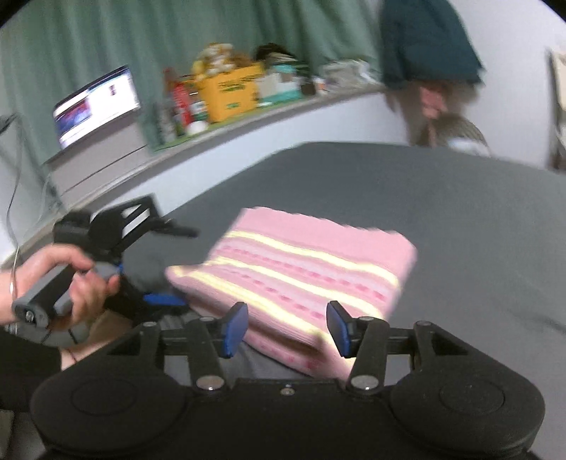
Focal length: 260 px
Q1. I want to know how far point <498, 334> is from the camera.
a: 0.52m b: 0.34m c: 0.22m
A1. c

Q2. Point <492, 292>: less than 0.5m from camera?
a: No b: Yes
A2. b

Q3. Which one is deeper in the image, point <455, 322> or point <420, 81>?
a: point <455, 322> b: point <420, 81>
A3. b

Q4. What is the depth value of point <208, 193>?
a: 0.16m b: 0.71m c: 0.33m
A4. b

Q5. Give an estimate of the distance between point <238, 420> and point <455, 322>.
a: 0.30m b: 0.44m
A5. a

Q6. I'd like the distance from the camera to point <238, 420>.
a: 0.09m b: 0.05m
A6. b

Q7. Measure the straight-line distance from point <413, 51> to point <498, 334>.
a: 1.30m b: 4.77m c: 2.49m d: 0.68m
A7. a

